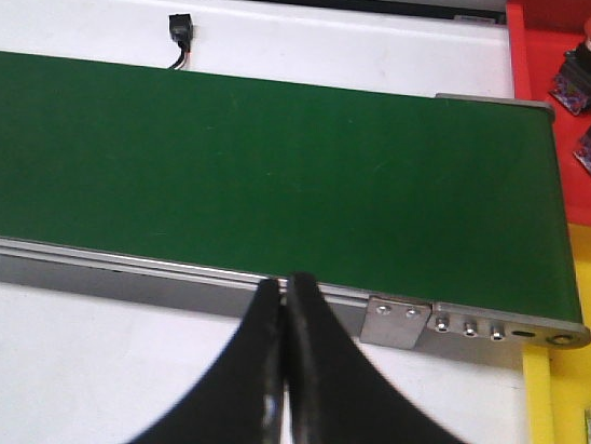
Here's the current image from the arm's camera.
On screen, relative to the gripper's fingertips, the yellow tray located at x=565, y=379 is lower.
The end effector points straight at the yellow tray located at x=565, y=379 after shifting 163 mm right and 156 mm down.
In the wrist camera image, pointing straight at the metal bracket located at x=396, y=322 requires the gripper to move down.
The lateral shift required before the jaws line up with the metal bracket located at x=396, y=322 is 59 mm right.
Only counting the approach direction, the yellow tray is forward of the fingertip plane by 158 mm.
